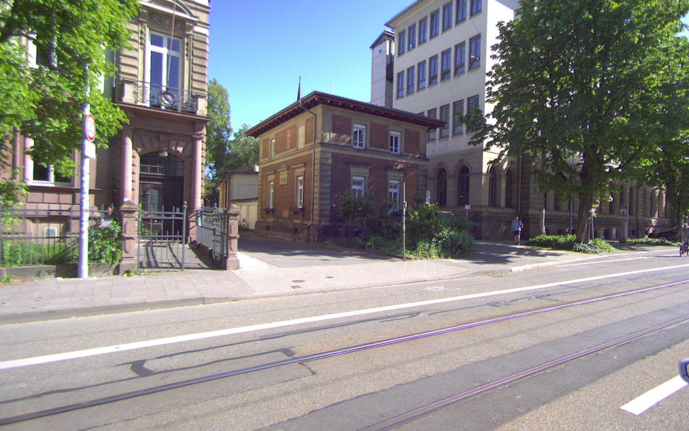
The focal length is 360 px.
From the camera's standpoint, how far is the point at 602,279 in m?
9.59

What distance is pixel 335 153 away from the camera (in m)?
19.5

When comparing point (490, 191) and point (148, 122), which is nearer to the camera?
point (148, 122)

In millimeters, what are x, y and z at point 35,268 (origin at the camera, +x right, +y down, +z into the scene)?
(-6550, 1083, 7691)

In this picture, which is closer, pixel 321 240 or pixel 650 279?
pixel 650 279

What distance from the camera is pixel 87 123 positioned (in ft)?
26.5

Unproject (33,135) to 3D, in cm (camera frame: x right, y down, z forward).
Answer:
(-721, -179, 842)

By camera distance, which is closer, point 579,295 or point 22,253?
point 579,295

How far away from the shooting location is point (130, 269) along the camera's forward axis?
8594 mm

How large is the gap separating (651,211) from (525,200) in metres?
25.3

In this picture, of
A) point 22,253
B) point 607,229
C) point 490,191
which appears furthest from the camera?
point 607,229

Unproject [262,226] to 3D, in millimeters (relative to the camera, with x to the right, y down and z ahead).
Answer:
(-5734, 765, 25358)

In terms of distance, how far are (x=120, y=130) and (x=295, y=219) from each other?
10.0 metres

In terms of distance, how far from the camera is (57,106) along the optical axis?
8.38 metres

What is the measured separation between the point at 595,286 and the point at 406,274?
4.59m

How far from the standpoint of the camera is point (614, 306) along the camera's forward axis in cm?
656

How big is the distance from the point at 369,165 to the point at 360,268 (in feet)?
34.9

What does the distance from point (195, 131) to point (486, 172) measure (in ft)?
66.1

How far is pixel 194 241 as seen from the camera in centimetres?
1357

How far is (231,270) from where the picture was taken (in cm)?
953

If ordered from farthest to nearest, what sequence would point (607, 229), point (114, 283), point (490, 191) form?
point (607, 229) → point (490, 191) → point (114, 283)

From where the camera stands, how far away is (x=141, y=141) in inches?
542

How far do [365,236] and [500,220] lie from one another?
13.8 meters
